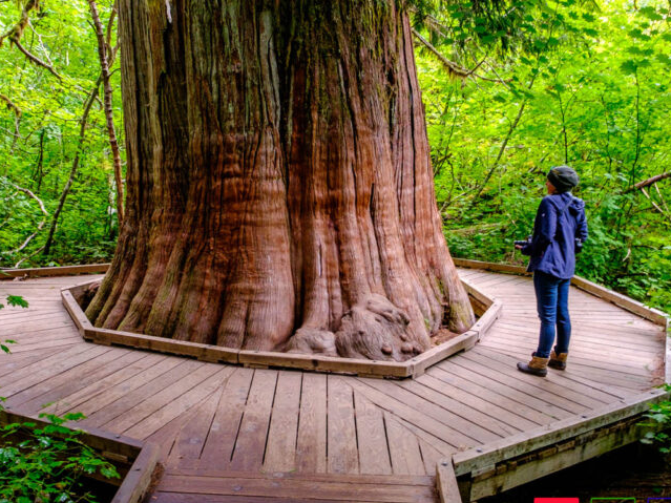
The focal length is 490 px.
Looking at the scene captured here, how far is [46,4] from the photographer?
8.23 m

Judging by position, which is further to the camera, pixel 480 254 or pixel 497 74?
pixel 480 254

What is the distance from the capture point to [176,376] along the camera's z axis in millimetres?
3434

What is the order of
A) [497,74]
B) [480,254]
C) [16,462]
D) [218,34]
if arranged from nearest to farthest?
[16,462], [218,34], [497,74], [480,254]

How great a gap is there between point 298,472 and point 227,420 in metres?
0.63

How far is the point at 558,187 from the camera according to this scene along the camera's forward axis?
372cm

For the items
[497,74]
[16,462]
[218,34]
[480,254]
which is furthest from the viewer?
[480,254]

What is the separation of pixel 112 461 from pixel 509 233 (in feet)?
22.8

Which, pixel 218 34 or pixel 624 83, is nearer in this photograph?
pixel 218 34

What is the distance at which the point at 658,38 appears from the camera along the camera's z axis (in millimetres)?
5000

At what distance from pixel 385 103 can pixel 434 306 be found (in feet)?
6.19

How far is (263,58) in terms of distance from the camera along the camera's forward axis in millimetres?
3934

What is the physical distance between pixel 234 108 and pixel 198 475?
278 cm

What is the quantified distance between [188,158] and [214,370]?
185cm

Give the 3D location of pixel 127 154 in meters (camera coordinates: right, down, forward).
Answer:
(-2.10, -0.97, 4.64)

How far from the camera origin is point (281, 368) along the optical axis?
3626mm

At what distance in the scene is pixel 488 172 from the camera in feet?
29.1

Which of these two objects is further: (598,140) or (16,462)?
(598,140)

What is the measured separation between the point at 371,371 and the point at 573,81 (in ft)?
17.9

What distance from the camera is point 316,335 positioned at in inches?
150

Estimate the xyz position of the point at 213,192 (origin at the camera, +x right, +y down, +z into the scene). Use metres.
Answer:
(-1.05, -0.50, 4.03)

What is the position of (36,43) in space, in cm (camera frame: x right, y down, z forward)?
(-726, -504, 1082)

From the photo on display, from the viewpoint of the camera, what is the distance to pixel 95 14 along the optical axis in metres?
5.75
